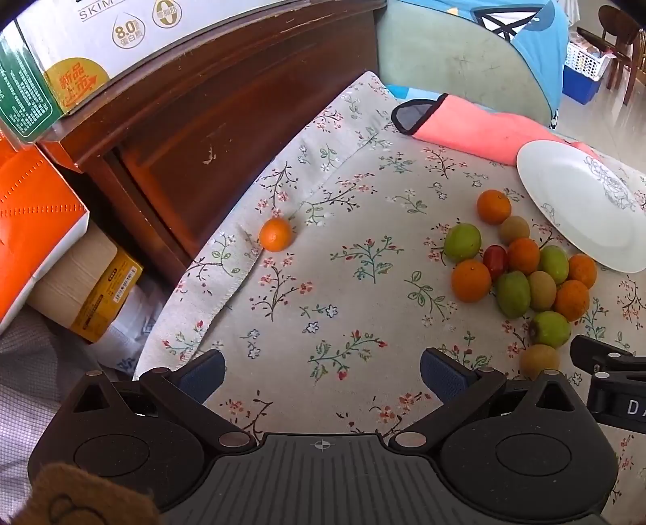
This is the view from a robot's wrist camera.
### Find the white plate. Give the pixel, then the depth in centimeters.
(x=566, y=202), 24.2 centimeters

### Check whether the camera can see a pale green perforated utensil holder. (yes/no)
No.

### Give your best guess for how wide the lone orange is. Use a full sentence.
Side to side, the width of the lone orange is about 2.9 centimeters.

### Locate the flowered cloth with one point.
(x=363, y=290)

